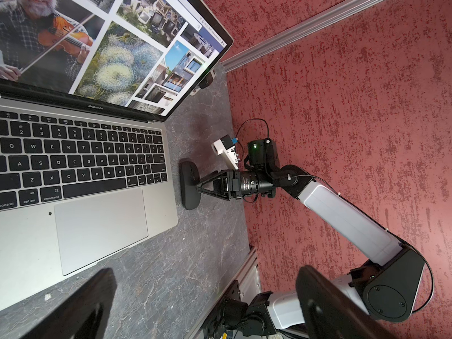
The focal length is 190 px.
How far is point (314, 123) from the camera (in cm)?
67.0
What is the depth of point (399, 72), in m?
0.552
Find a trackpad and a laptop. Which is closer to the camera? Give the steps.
Trackpad: at (99, 223), depth ≈ 28.3 cm
Laptop: at (65, 79), depth ≈ 23.6 cm
Depths: 23.6 < 28.3
Closer: laptop
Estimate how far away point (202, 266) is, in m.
0.491
